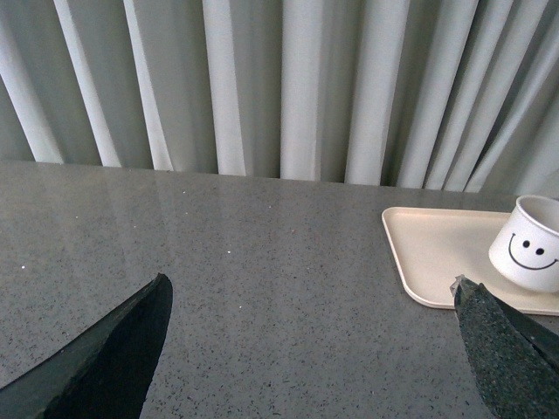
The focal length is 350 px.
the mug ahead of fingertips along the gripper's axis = 26.1 cm.
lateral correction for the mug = Right.
